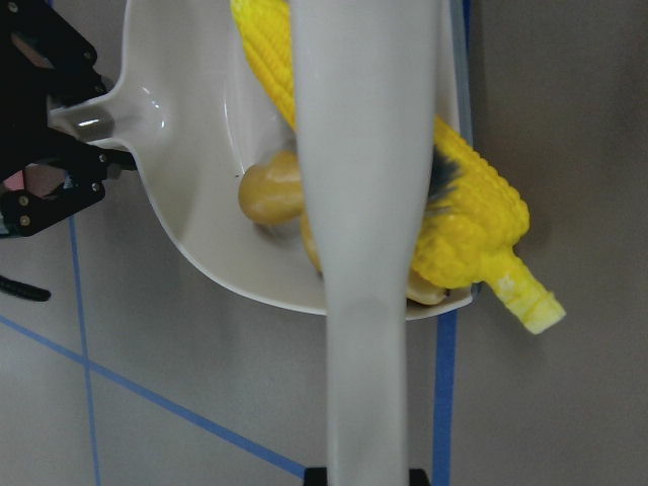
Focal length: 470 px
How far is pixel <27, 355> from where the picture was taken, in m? I'd say 0.598 m.
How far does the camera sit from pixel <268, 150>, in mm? 277 mm or so.
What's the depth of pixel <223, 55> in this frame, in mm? Somewhere near 285 mm.
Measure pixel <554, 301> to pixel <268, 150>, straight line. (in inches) ~6.9 in
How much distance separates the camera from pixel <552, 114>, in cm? 19.1 cm or so.
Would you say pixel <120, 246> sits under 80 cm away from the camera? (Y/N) Y
